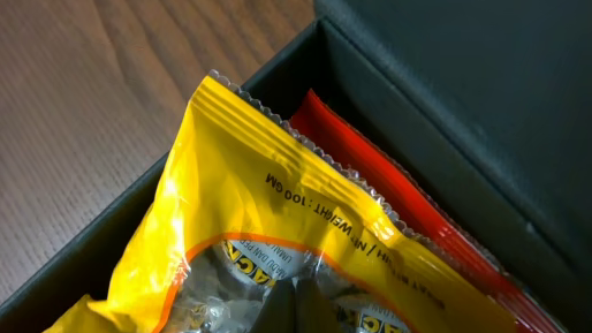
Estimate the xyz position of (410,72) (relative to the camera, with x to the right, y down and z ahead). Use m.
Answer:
(0.025, -0.021, 0.083)

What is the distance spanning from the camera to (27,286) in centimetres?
9.0

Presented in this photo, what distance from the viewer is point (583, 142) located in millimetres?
84

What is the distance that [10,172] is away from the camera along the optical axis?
0.18 m

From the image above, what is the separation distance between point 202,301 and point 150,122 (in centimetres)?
11.4

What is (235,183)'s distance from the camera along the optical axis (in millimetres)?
87

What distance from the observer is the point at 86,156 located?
180 mm

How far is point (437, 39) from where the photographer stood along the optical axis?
88mm

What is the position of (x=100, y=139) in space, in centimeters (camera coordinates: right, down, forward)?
(-9.5, -1.3, 18.0)

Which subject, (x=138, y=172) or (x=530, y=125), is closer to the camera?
(x=530, y=125)

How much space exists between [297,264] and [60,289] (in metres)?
0.07

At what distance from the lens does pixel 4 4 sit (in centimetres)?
19.9

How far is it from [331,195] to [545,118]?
0.169 feet

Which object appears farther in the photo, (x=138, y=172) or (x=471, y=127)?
(x=138, y=172)

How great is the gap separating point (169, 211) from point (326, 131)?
49 millimetres

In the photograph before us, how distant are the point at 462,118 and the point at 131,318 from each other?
0.297 ft

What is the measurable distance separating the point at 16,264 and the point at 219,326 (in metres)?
0.15

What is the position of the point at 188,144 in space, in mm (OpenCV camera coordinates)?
(-24, -5, 84)

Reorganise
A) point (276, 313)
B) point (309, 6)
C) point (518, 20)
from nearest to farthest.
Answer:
point (276, 313) < point (518, 20) < point (309, 6)

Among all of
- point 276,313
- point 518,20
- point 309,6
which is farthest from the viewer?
point 309,6

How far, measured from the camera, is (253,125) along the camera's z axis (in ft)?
0.28

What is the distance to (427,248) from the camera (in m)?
0.09
